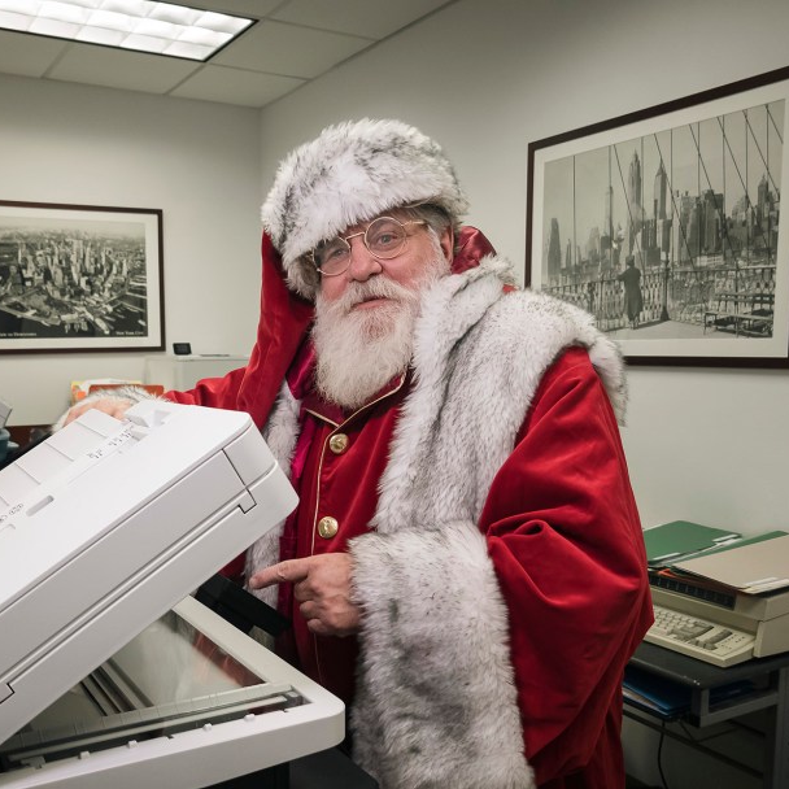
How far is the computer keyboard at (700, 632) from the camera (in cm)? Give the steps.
Endpoints: (651, 626), (753, 657)
Real size ≈ 22.8 cm
Apparent size = sqrt((753 - 651)^2 + (657 - 626)^2) = 107 px
Focal length ≈ 800 px
Distance = focal length * real size / apparent size = 800 * 22.8 / 107 = 170.5 cm
